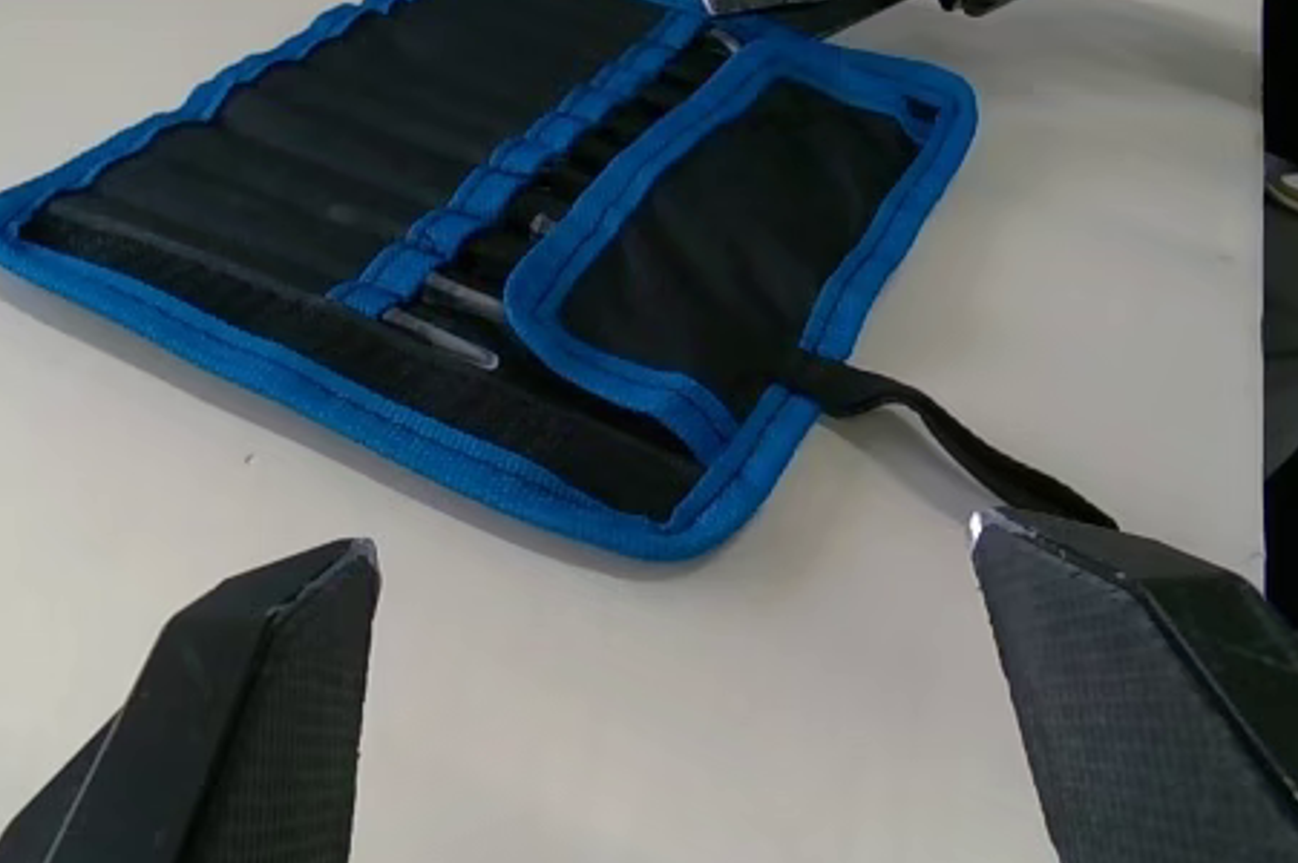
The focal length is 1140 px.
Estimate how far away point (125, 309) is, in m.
0.222
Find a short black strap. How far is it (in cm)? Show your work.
Position in the image: (844, 389)
Opposite edges: (790, 360), (1112, 521)
Apparent span = sqrt((1112 - 790)^2 + (521 - 360)^2) = 360 px
Real span ≈ 6.8 cm
Depth = focal length * real span / apparent span = 1140 * 6.8 / 360 = 21.5 cm
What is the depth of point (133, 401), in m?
0.215
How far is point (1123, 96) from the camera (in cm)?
34.2
